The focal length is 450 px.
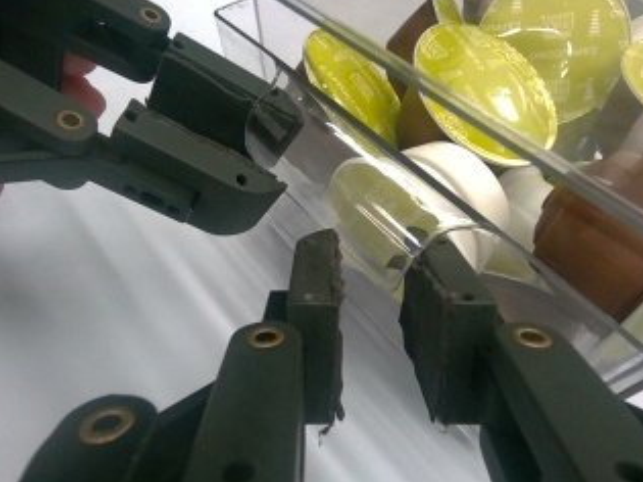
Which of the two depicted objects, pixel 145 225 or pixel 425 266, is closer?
pixel 425 266

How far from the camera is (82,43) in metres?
0.118

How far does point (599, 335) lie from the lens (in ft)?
0.252

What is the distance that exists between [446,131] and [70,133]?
0.274 ft

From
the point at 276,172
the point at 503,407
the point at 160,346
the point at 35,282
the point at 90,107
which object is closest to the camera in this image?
the point at 503,407

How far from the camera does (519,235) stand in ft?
0.338

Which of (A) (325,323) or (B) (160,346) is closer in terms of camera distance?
(A) (325,323)

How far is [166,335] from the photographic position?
0.191 m

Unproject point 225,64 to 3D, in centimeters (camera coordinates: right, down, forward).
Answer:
(-2.6, -4.8, 12.1)

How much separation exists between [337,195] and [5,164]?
6.7 cm

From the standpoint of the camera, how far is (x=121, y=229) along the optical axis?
0.224 metres

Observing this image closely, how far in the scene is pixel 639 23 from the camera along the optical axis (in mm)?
138

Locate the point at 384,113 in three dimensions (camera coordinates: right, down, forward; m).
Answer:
(0.020, -0.040, 0.137)

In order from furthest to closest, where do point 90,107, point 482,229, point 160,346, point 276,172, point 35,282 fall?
point 35,282, point 160,346, point 90,107, point 276,172, point 482,229

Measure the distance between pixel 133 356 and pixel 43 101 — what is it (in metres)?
0.125

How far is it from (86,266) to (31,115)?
0.467 ft

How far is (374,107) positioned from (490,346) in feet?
0.292

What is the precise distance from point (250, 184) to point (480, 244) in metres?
0.054

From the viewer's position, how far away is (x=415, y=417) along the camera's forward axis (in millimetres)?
167

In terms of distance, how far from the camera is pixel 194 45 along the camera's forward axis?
119 millimetres

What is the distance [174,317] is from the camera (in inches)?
7.69

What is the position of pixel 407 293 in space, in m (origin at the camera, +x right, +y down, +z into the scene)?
(0.017, 0.010, 0.087)

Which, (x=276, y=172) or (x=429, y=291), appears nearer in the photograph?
(x=429, y=291)
